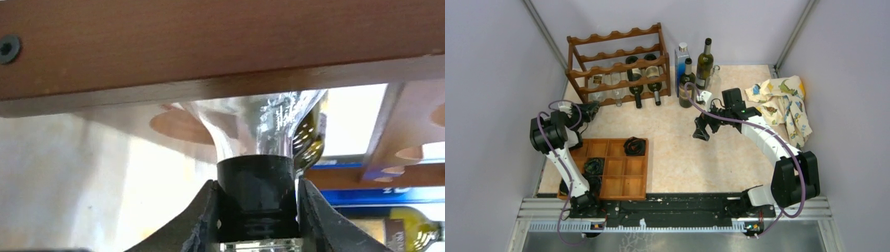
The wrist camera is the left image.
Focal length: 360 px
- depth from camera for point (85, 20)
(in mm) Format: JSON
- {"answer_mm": 100}
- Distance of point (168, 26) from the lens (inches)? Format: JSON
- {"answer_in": 3.6}
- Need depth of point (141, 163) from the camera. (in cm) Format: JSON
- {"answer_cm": 18.7}
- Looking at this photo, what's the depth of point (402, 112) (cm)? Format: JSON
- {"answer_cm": 13.4}
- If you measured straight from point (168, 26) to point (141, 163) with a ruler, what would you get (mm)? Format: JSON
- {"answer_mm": 109}
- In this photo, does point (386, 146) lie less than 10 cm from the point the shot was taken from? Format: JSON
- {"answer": false}
